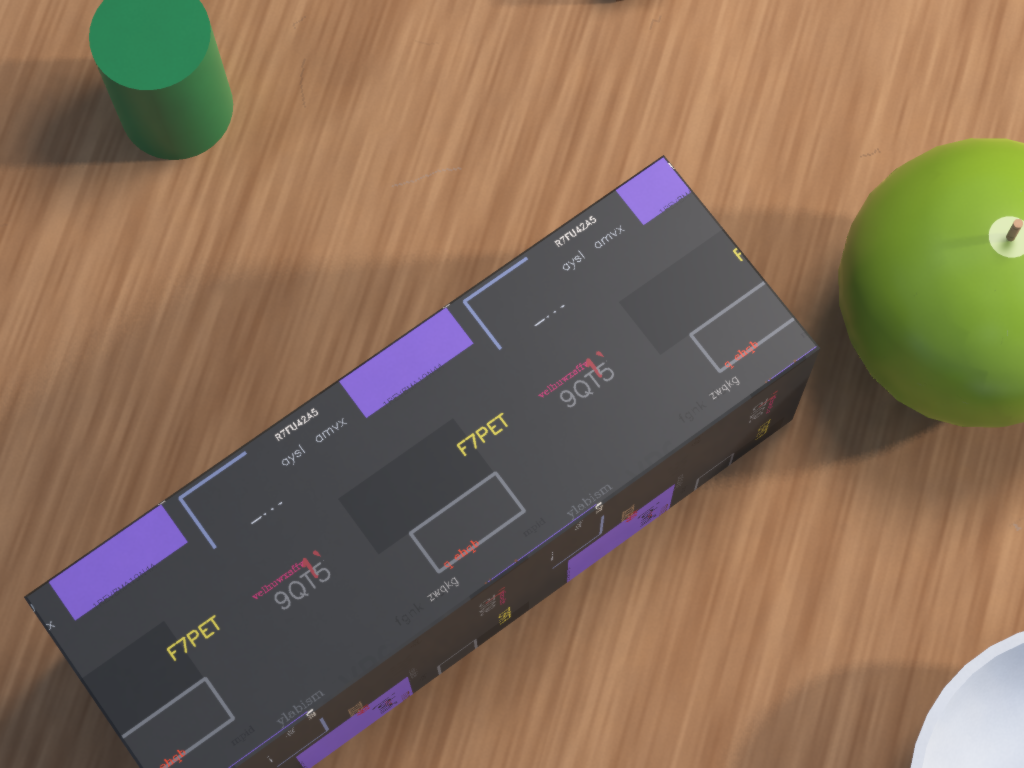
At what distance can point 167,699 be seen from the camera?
587 mm

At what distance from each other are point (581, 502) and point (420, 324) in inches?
2.54

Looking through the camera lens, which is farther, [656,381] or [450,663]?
[450,663]

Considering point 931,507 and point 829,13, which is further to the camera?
point 829,13

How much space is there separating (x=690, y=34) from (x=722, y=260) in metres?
0.12

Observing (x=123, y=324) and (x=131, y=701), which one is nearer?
(x=131, y=701)

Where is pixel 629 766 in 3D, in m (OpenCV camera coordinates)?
(0.033, 0.107, 0.651)

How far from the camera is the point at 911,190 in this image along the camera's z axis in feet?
2.07

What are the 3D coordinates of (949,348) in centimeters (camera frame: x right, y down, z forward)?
(11.7, -0.9, 62.1)

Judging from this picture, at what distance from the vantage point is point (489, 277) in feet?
2.03

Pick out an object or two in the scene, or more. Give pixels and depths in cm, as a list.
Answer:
- box [434,490]: 60.3 cm

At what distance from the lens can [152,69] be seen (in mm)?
658

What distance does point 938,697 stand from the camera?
62.9 centimetres

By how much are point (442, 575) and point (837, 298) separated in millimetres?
167

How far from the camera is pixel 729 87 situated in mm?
711

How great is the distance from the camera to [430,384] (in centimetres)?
61.1

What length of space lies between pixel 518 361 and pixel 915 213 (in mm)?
115

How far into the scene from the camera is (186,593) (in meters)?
0.59
